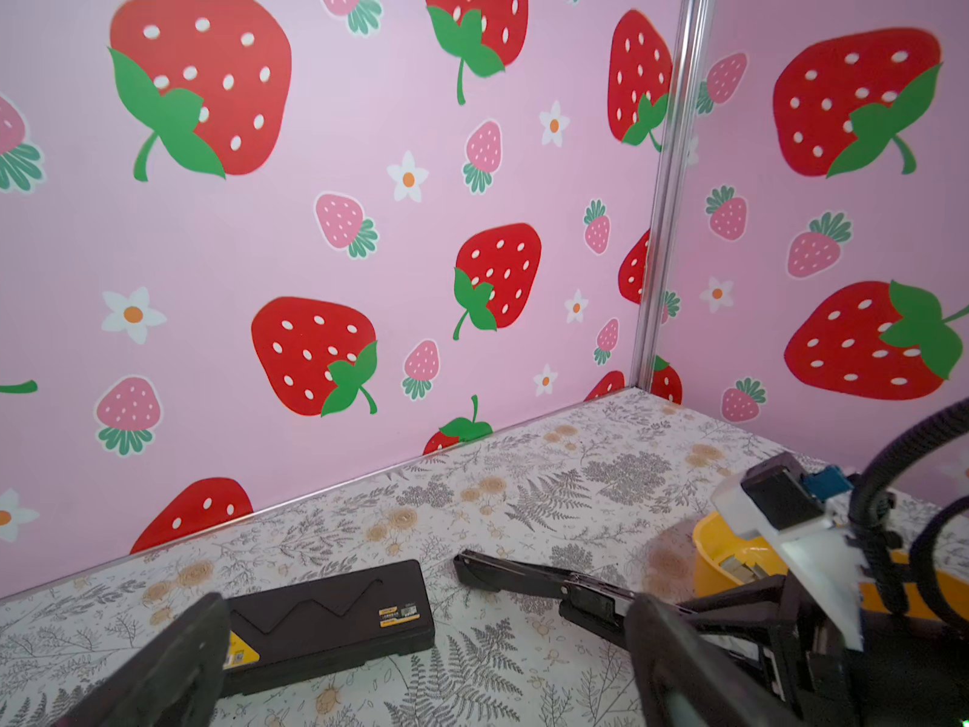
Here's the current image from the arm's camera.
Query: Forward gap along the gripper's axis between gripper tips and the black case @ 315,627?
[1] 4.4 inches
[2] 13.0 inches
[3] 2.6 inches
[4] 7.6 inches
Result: 4
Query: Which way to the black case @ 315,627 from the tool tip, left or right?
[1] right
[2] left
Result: 2
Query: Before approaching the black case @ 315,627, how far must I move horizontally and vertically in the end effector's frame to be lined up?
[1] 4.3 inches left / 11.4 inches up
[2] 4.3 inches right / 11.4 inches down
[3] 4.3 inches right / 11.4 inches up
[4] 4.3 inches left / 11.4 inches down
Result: 4
